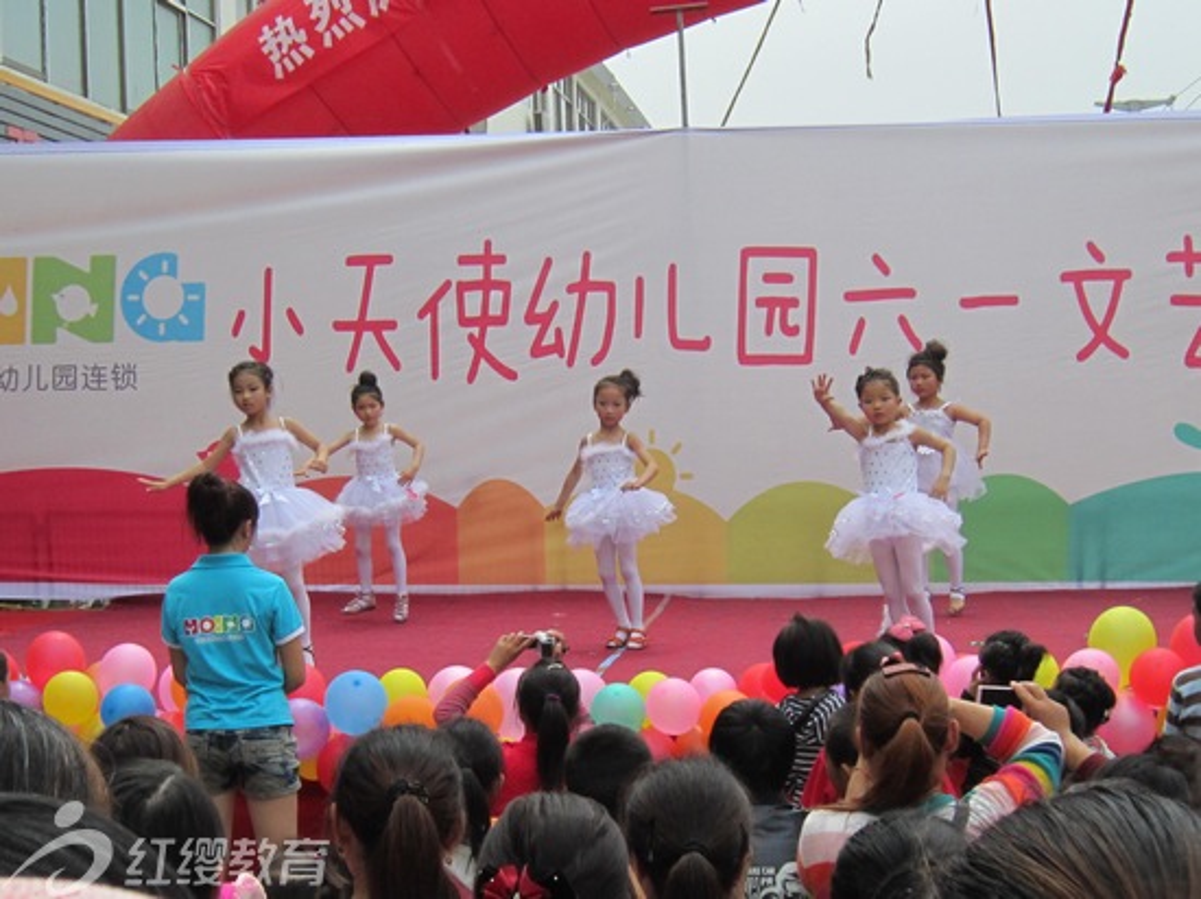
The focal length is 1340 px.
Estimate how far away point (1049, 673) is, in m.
3.951
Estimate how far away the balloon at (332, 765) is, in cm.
402.3
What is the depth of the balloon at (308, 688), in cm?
440.6
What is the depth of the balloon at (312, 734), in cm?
399.8
